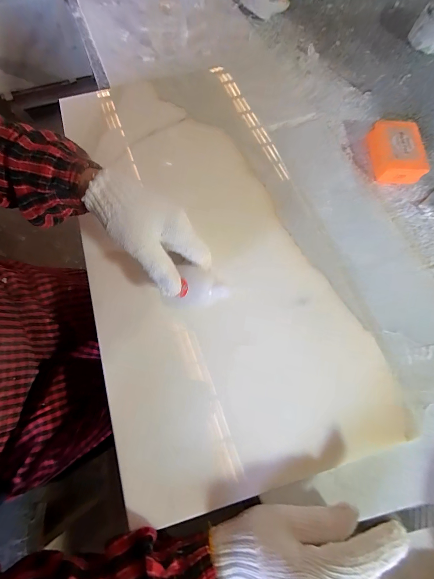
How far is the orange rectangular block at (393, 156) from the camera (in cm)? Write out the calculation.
Endpoints: (366, 154), (426, 154)
Actual size ~ 9.1 cm
Size in pixels = 426 - 366 = 60 px
Focal length ~ 270 px
Depth = focal length * actual size / size in pixels = 270 * 9.1 / 60 = 41.0 cm
